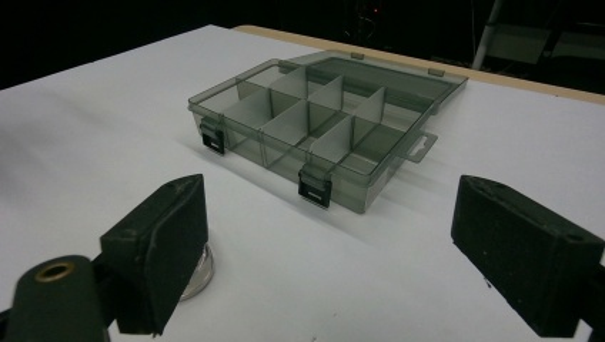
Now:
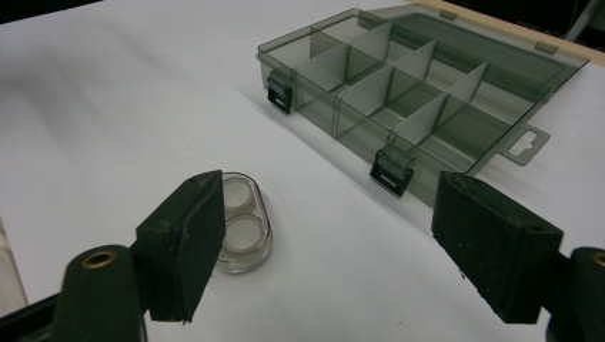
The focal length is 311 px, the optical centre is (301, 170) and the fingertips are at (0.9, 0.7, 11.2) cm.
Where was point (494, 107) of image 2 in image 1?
[400, 123]
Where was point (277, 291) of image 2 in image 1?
[221, 309]
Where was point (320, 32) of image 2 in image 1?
[244, 81]
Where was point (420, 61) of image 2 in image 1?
[332, 94]
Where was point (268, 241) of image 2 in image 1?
[208, 265]
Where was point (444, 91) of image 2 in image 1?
[350, 114]
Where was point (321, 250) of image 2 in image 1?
[260, 265]
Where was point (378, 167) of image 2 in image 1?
[304, 185]
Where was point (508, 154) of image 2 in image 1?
[406, 155]
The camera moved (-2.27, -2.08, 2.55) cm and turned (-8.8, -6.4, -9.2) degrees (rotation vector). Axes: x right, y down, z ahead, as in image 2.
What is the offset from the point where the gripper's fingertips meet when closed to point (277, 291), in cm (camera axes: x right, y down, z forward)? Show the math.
Same point in image 1: (221, 309)
Lens distortion: small
Without the rotation = (221, 309) rotated by (8.8, 6.4, 9.2) degrees = (244, 242)
Disparity in y = 242 − 291 = -49 px
Pixels from centre = 242 − 170 = 72 px
Depth = (focal length × move down − pixels from centre × move ahead) / disparity = (311 × (-2.08) − 72 × 2.55) / (-49) = (-646.88 − 183.6) / (-49) = -830.48 / (-49) = 16.9 cm
Right of the camera = (x − centre x) × depth / focal length = (277 − 301) × 16.9 / 311 = -1.3 cm
Down from the camera = (y − centre y) × depth / focal length = (291 − 170) × 16.9 / 311 = 6.6 cm
From the fingertips = (right, down, depth) − fingertips = (-1.3, 6.6, 16.9) − (0.9, 0.7, 11.2) = (-2.2, 5.9, 5.7) cm
Is that point where the fingertips would close? no
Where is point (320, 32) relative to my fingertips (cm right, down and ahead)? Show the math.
Same point in image 1: (244, 81)
Lens distortion: small
Without the rotation = (244, 81) rotated by (8.8, 6.4, 9.2) degrees = (296, 22)
Disparity in x = 296 − 320 = -24 px
Pixels from centre = 296 − 301 = -5 px
Depth = (focal length × move right − pixels from centre × move ahead) / disparity = (311 × (-2.27) − (-5) × 2.55) / (-24) = (-705.97 − (-12.75)) / (-24) = -693.22 / (-24) = 28.9 cm
Right of the camera ≈ 1.7 cm
Down from the camera ≈ -13.0 cm
From the fingertips = (right, down, depth) − fingertips = (1.7, -13.0, 28.9) − (0.9, 0.7, 11.2) = (0.8, -13.7, 17.7) cm
Is that point where the fingertips would close? no
